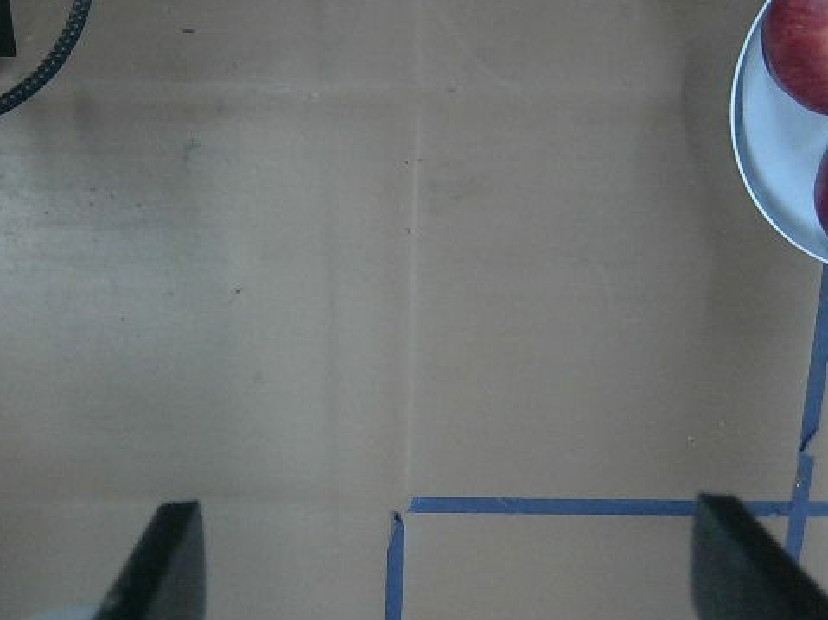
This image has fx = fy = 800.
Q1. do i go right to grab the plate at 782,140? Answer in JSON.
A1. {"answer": true}

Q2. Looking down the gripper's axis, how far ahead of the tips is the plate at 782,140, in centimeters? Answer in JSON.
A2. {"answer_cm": 26.6}

